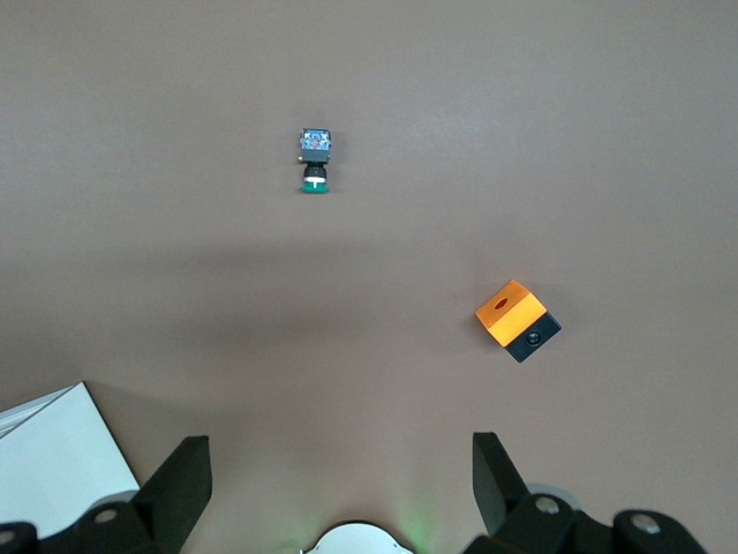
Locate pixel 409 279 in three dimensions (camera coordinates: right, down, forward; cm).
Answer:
(5.3, 0.2, 62.5)

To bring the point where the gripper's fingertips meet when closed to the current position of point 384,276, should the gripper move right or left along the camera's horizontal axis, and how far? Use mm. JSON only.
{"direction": "right", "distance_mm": 29}

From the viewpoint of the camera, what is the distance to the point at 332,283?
627 millimetres

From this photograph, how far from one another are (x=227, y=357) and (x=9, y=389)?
13.29 inches

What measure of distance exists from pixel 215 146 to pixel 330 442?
460 mm

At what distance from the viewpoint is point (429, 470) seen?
2.274ft

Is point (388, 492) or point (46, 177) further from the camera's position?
point (388, 492)

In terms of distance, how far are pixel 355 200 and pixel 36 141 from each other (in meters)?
0.431

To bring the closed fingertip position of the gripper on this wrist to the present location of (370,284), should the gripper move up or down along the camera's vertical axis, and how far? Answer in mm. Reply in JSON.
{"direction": "up", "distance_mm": 52}

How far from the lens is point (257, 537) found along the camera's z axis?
723mm

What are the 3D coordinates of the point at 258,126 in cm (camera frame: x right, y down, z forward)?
(-14.7, -19.9, 58.0)

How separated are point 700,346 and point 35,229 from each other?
96.1 centimetres

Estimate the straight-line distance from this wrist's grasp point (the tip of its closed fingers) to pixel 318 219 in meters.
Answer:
0.469

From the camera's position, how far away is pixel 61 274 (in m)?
0.626

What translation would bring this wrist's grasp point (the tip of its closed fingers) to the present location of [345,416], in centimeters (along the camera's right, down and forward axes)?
(-2.9, 14.7, 51.0)

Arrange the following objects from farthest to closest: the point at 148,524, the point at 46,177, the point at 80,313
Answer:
the point at 80,313 → the point at 46,177 → the point at 148,524

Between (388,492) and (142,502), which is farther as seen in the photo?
(388,492)

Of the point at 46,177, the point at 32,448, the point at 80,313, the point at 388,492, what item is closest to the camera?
the point at 32,448

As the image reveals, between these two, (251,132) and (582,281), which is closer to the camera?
(251,132)

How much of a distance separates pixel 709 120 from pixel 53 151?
86.4 centimetres

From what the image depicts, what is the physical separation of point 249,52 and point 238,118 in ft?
0.268

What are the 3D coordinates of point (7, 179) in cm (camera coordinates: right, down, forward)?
(-49.3, -13.4, 59.8)

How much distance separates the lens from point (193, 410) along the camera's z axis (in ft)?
2.204

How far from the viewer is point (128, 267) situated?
624 millimetres

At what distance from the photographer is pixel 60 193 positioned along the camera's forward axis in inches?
23.69

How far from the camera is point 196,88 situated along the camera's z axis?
1.870 feet

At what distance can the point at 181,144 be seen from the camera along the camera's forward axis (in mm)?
587
